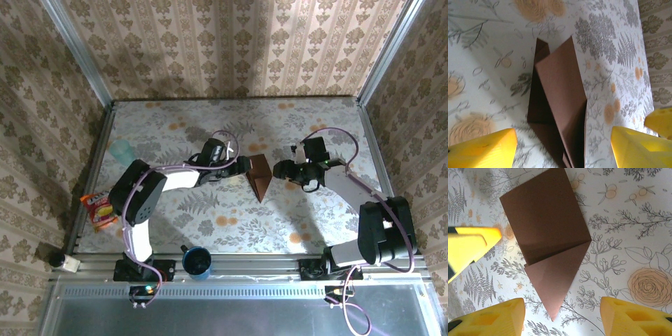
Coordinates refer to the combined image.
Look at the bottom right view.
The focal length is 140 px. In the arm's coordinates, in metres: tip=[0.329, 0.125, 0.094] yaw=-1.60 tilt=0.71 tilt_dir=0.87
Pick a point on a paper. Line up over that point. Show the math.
Paper: at (547, 234)
Where the gripper would land: (600, 280)
Offset right in the image ≈ -0.061 m
Offset up in the image ≈ 0.055 m
Image right, in the arm's axes = (cos(yaw), sin(yaw)) = (cos(-1.60), sin(-1.60)) = (-0.029, -1.000)
Image up, in the arm's axes = (-sin(yaw), cos(yaw)) = (1.000, -0.029)
Move = offset right × image right + offset up × image up = -0.061 × (-0.029, -1.000) + 0.055 × (1.000, -0.029) = (0.057, 0.059) m
New position = tip + move = (0.329, 0.125) + (0.057, 0.059) = (0.386, 0.184) m
Length of the move = √(0.057² + 0.059²) = 0.082 m
Lined up before the move (within 0.02 m)? 0.082 ≥ 0.02, so no
